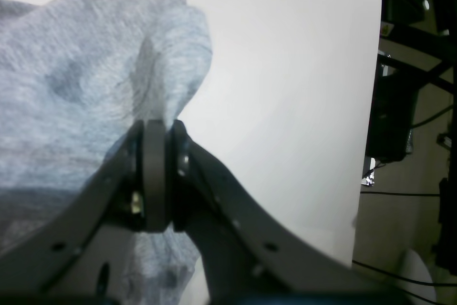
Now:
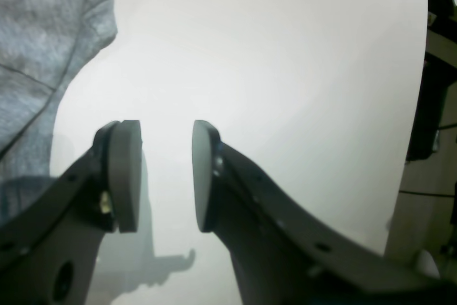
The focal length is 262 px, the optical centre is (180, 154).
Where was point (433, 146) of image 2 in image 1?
[407, 148]
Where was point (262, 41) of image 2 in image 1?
[215, 59]
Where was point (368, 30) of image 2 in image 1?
[316, 45]
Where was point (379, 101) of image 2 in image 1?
[333, 108]
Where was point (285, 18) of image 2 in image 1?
[236, 39]
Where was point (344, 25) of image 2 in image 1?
[293, 42]
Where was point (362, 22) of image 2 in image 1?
[310, 38]
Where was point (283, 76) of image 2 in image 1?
[238, 90]
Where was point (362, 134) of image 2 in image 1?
[320, 138]
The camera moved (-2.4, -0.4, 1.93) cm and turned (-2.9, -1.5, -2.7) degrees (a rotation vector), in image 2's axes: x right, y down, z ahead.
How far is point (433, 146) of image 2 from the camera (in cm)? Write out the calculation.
Same point in image 1: (407, 148)
Lens distortion: small
Corrected for the turn = (407, 148) rotated by (2.9, 1.5, 2.7) degrees = (420, 146)
Disparity in x = 420 − 433 = -13 px
Pixels from centre = 420 − 180 = 240 px
Depth = (focal length × move right − pixels from centre × move ahead) ÷ disparity = (262 × (-2.4) − 240 × 1.93) ÷ (-13) = (-628.8 − 463.2) ÷ (-13) = -1092 ÷ (-13) = 84.0 cm
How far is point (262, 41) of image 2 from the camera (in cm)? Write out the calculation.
Same point in image 1: (215, 59)
Lens distortion: small
Corrected for the turn = (215, 59) rotated by (2.9, 1.5, 2.7) degrees = (228, 45)
Disparity in x = 228 − 262 = -34 px
Pixels from centre = 228 − 180 = 48 px
Depth = (focal length × move right − pixels from centre × move ahead) ÷ disparity = (262 × (-2.4) − 48 × 1.93) ÷ (-34) = (-628.8 − 92.64) ÷ (-34) = -721.44 ÷ (-34) = 21.2 cm
